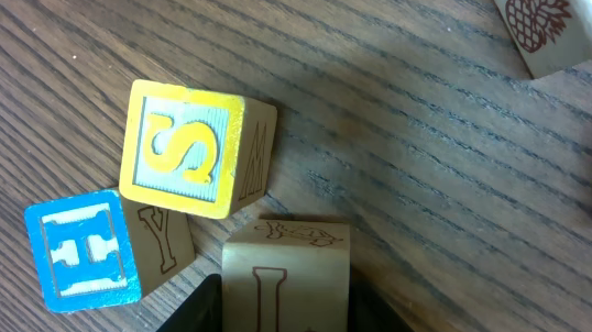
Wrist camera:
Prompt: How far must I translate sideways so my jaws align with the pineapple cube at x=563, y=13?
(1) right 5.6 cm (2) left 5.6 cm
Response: (1) right 5.6 cm

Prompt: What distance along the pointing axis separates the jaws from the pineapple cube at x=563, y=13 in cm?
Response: 0.9 cm

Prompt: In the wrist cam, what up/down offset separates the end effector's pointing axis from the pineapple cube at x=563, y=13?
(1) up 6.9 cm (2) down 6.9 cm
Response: (1) up 6.9 cm

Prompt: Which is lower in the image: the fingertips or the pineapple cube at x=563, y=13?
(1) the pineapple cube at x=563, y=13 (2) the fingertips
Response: (2) the fingertips

